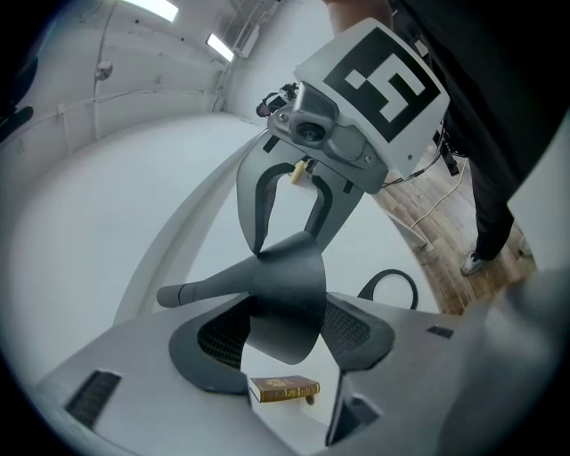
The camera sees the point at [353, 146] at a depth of 3.0 in.
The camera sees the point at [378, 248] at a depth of 13.6 in.
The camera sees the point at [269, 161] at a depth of 3.8 in.
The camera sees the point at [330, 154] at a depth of 3.3 in.
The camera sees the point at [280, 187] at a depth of 57.3 in.
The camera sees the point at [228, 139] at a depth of 60.5 in.
